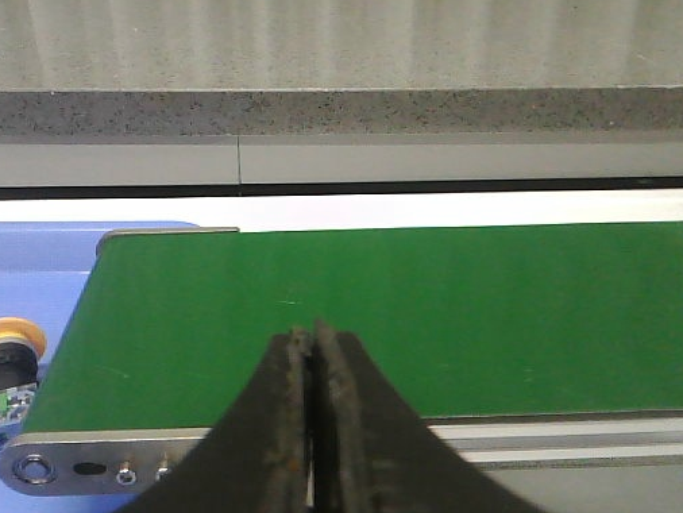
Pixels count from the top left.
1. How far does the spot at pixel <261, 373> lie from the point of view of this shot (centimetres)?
The camera is 9.6 centimetres from the spot at pixel <261, 373>.
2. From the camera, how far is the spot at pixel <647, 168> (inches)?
That's 23.3 inches.
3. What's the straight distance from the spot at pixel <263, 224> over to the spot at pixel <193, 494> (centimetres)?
The distance is about 46.8 centimetres.
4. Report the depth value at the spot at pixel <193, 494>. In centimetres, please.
Maybe 6.5 centimetres.
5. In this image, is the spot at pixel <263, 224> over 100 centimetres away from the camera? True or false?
False
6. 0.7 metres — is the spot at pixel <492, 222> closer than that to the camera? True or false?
True
